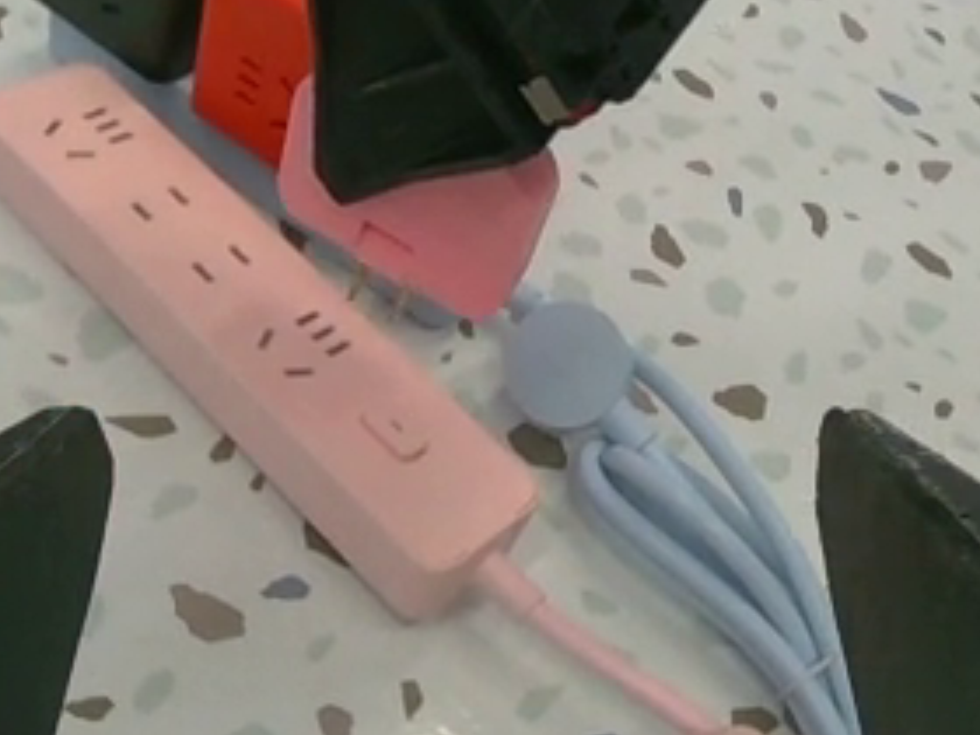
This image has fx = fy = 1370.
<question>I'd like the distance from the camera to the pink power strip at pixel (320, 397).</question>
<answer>It's roughly 35.5 centimeters from the lens.</answer>
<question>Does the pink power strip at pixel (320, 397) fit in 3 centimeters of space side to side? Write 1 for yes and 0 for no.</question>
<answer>0</answer>
